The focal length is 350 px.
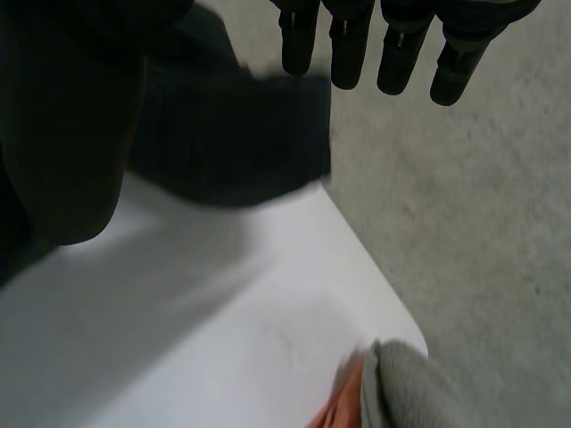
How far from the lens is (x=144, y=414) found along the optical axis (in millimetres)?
203

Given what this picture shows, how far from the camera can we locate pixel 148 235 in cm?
28.1

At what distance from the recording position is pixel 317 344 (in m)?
0.376

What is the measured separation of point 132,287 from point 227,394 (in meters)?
0.104

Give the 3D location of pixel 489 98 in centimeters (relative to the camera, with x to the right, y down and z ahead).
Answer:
(33.5, -18.2, 56.4)

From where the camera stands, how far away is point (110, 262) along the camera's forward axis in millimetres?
241

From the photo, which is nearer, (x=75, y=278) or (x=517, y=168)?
(x=75, y=278)

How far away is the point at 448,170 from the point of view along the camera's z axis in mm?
608

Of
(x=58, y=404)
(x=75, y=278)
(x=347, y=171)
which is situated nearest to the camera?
(x=58, y=404)

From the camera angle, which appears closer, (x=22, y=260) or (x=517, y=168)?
(x=22, y=260)

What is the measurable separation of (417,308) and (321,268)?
0.302m

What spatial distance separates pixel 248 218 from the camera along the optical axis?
41.1 cm

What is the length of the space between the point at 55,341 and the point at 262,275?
0.681ft

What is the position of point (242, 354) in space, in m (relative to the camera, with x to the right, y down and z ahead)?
(-0.033, 0.117, 0.287)

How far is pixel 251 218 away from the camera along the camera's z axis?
1.367ft

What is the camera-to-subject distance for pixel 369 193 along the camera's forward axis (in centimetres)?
67.0

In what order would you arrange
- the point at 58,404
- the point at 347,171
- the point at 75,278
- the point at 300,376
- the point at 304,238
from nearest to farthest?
the point at 58,404 < the point at 75,278 < the point at 300,376 < the point at 304,238 < the point at 347,171

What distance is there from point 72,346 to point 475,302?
2.129 feet

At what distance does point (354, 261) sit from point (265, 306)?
29.8 cm

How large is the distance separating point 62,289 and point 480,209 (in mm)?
616

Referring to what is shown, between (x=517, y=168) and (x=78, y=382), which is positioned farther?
(x=517, y=168)

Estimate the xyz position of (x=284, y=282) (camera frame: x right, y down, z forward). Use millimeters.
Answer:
(2, 79, 394)

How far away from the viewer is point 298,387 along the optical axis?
1.037 feet
